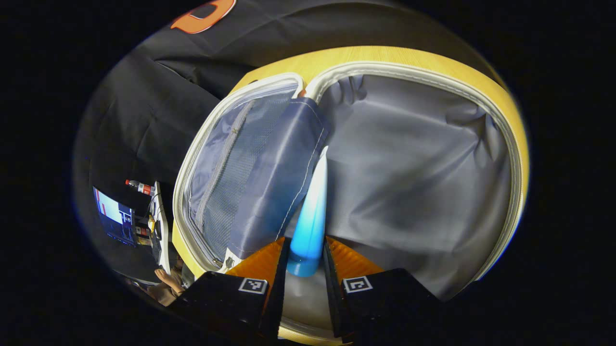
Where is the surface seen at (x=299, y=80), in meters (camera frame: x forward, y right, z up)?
(0.154, -0.008, 0.134)

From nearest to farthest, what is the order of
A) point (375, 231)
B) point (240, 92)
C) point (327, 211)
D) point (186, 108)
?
1. point (375, 231)
2. point (327, 211)
3. point (240, 92)
4. point (186, 108)

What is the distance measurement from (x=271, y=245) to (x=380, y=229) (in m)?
0.10

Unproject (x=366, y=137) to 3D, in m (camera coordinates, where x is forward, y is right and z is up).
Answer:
(0.156, 0.067, 0.048)

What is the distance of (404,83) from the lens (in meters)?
0.11

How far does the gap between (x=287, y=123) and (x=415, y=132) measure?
138mm

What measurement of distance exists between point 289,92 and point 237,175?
0.467 ft

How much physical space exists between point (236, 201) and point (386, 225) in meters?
0.16

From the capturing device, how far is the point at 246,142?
19.3cm

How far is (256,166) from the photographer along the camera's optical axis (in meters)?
0.13

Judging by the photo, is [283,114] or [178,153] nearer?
[283,114]

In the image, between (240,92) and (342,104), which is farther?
(240,92)

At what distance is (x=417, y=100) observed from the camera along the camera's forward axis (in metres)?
0.12

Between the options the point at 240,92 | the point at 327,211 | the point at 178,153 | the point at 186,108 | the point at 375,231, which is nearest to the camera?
the point at 375,231

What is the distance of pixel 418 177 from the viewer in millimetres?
122

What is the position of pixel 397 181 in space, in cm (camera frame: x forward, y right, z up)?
(13.0, 8.9, -0.6)

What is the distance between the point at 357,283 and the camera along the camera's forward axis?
0.06 m

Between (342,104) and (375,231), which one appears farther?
(342,104)

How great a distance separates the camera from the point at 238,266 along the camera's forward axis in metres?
0.08

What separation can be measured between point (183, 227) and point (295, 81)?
0.29 m

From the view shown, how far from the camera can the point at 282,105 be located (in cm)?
18.1

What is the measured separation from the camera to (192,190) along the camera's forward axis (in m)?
0.22

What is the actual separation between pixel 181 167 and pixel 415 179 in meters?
0.35
